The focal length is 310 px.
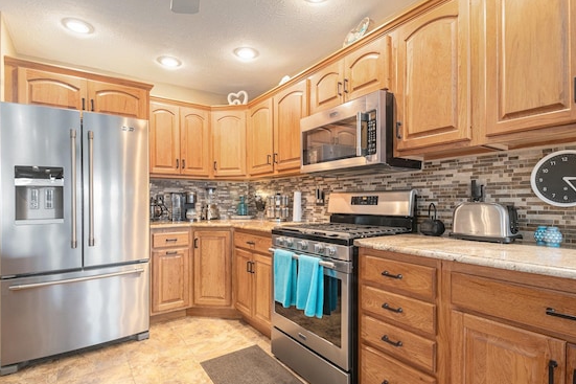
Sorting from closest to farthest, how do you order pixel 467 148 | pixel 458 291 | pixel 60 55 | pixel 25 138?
pixel 458 291, pixel 467 148, pixel 25 138, pixel 60 55

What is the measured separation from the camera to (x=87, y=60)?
2995 millimetres

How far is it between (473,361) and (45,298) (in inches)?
103

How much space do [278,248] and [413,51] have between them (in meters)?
1.54

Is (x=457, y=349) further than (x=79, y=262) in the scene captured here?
No

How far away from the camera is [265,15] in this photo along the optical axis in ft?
7.41

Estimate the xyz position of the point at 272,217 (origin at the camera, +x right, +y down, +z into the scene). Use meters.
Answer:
(-0.17, 0.28, 3.52)

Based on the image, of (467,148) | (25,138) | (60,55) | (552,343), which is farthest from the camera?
(60,55)

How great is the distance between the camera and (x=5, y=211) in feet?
6.90

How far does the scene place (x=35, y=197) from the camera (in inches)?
88.3

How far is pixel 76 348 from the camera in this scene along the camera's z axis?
7.65ft

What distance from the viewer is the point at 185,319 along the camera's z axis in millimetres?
3048

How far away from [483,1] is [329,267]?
1.57m

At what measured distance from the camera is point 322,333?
74.3 inches

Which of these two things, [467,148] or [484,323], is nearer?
[484,323]

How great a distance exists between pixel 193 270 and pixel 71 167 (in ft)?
4.50

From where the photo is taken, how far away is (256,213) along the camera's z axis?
12.6 feet

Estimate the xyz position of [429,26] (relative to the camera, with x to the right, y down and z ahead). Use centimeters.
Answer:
(79, -92, 172)

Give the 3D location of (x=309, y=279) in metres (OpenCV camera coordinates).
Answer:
(0.14, 0.54, 1.94)

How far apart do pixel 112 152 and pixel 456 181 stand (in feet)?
8.13

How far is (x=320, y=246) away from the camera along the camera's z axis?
1882 millimetres

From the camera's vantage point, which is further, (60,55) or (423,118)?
(60,55)

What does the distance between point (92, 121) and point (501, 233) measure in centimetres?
277
